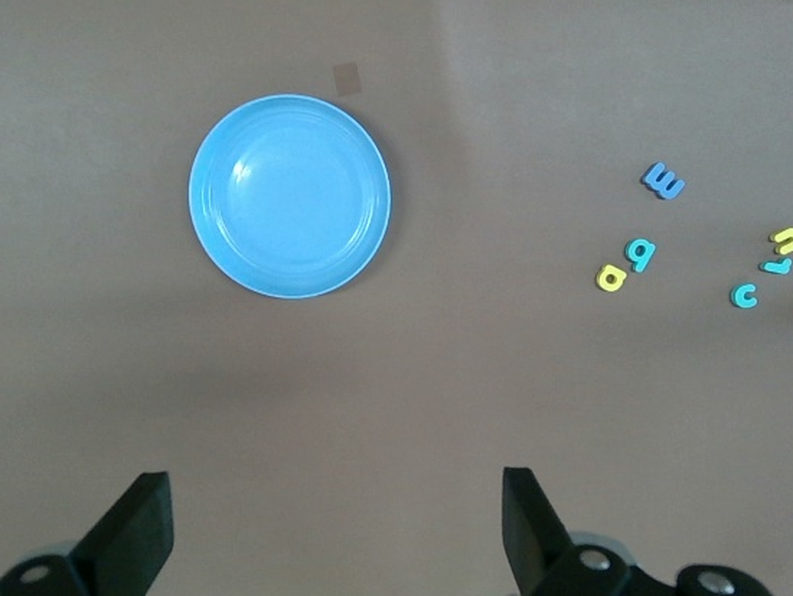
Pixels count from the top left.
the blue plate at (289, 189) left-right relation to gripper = left
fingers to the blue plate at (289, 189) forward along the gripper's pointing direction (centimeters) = 40.7
